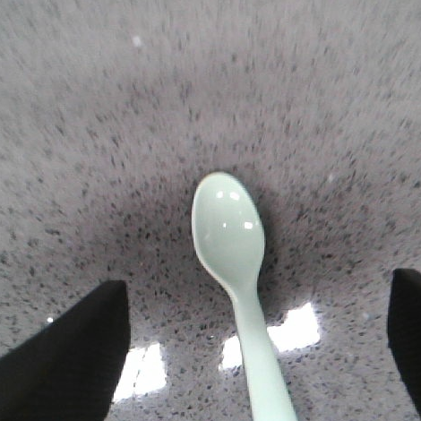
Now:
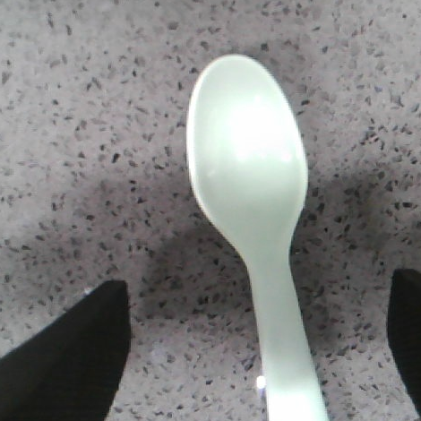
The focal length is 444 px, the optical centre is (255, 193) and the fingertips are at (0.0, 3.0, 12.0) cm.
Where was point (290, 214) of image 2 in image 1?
[256, 263]
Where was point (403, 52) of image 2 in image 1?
[315, 166]
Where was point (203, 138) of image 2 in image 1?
[201, 217]
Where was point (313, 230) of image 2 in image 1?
[271, 275]
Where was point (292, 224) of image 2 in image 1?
[257, 270]
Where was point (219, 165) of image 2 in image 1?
[211, 232]
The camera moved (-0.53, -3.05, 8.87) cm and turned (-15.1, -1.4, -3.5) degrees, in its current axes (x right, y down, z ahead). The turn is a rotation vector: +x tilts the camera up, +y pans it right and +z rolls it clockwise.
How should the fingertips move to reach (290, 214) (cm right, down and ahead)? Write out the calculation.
In image 1: (256, 263)
Lens distortion: small
Without the rotation = (256, 263) rotated by (15.1, 1.4, 3.5) degrees = (266, 146)
Disparity in y = 146 - 214 = -68 px
Pixels from centre = 146 - 193 = -47 px
Depth = (focal length · move down - pixels from centre · move ahead) / disparity = (444 · (-3.05) - (-47) · 8.87) / (-68) = (-1354.2 - (-416.89)) / (-68) = -937.31 / (-68) = 13.8 cm
Right of the camera = (x - centre x) · depth / focal length = (290 - 255) · 13.8 / 444 = 1.1 cm
Down from the camera = (y - centre y) · depth / focal length = (214 - 193) · 13.8 / 444 = 0.7 cm
Offset = (right, down, depth) - fingertips = (1.1, 0.7, 13.8) - (0.0, 3.0, 12.0) = (1.1, -2.3, 1.8) cm
Between the fingers? no
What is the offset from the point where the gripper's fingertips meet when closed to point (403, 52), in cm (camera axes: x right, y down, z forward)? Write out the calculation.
In image 1: (315, 166)
Lens distortion: small
Without the rotation = (315, 166) rotated by (15.1, 1.4, 3.5) degrees = (335, 48)
Disparity in x = 335 - 403 = -68 px
Pixels from centre = 335 - 255 = 80 px
Depth = (focal length · move right - pixels from centre · move ahead) / disparity = (444 · (-0.53) - 80 · 8.87) / (-68) = (-235.32 - 709.6) / (-68) = -944.92 / (-68) = 13.9 cm
Right of the camera = (x - centre x) · depth / focal length = (403 - 255) · 13.9 / 444 = 4.6 cm
Down from the camera = (y - centre y) · depth / focal length = (52 - 193) · 13.9 / 444 = -4.4 cm
Offset = (right, down, depth) - fingertips = (4.6, -4.4, 13.9) - (0.0, 3.0, 12.0) = (4.6, -7.4, 1.9) cm
Between the fingers? no
